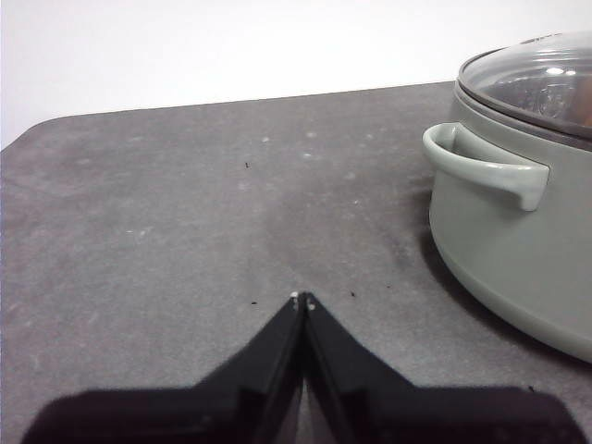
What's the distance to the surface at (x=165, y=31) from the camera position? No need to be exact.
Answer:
68 centimeters
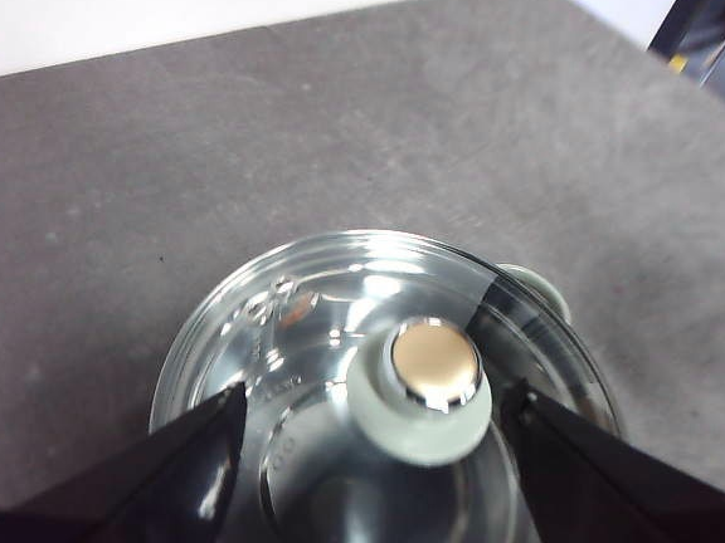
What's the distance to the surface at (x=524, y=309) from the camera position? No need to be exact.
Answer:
36 centimeters
